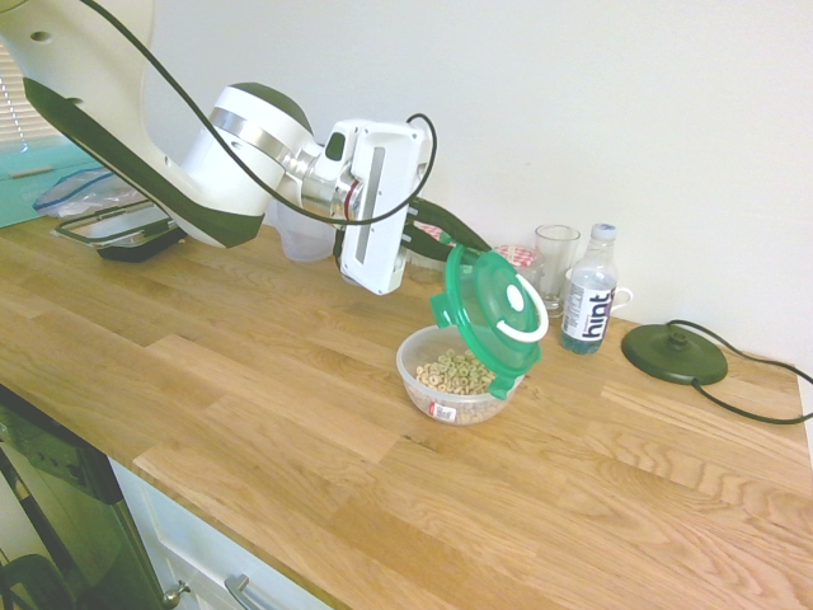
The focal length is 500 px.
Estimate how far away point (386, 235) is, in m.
0.571
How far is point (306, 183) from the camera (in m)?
0.574
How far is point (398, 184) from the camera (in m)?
0.539
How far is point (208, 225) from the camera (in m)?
0.503
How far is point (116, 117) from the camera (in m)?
0.372
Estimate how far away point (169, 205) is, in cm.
46.3
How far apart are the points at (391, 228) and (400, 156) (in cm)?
8.0
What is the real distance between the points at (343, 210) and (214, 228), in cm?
14.5
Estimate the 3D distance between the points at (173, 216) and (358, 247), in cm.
20.5
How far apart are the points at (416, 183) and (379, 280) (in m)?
0.122
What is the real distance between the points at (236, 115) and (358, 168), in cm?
13.5
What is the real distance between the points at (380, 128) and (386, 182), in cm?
5.6
